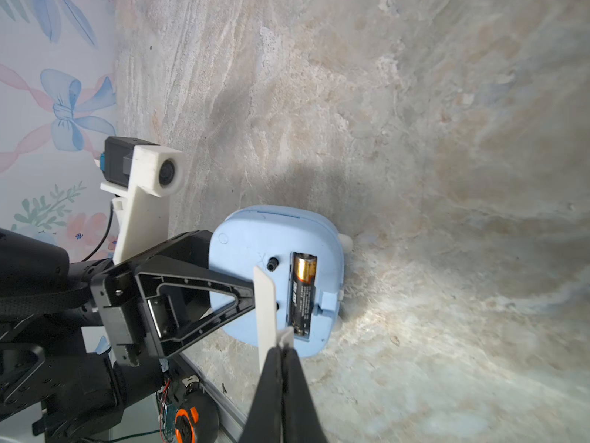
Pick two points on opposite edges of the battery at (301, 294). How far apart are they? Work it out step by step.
Real size ≈ 5.1 cm
Endpoints: (299, 335), (305, 254)
Size in pixels = √((305 - 299)² + (335 - 254)²) = 81 px
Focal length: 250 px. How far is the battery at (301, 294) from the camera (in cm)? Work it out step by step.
Distance from the camera = focal length · real size / size in pixels = 250 · 5.1 / 81 = 15.7 cm
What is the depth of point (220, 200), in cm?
28.6
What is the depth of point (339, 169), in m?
0.19
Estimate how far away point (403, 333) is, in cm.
16.1
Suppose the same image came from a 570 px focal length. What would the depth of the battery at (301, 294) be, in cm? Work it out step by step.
Distance from the camera = focal length · real size / size in pixels = 570 · 5.1 / 81 = 35.9 cm
